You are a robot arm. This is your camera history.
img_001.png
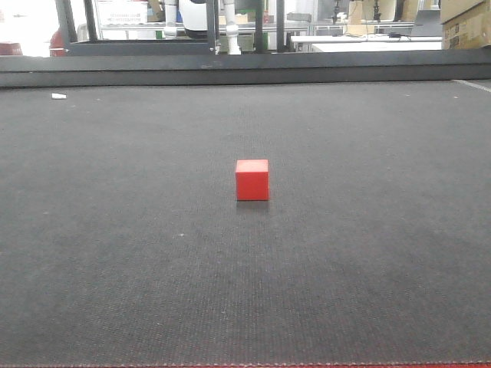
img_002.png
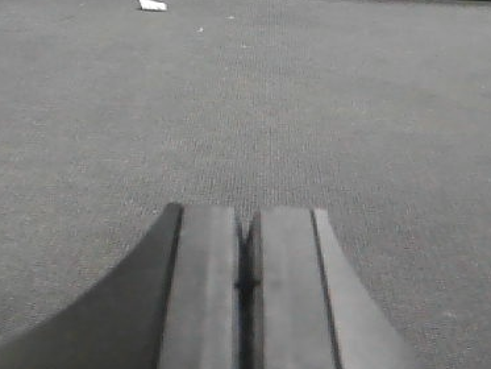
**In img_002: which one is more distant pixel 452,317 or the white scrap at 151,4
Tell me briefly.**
It's the white scrap at 151,4.

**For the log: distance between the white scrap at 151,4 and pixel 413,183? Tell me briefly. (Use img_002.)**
Around 477mm.

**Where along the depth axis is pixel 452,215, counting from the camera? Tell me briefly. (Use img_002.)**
Its depth is about 419mm.

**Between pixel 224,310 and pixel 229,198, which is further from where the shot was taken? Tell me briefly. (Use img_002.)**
Pixel 229,198 is more distant.

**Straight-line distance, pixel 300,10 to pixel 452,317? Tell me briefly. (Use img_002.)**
My estimate is 587mm.

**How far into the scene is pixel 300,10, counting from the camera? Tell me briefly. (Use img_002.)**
Around 842mm.

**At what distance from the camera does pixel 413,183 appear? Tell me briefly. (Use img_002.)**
451mm, roughly.

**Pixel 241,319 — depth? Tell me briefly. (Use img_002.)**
Estimated at 87mm.

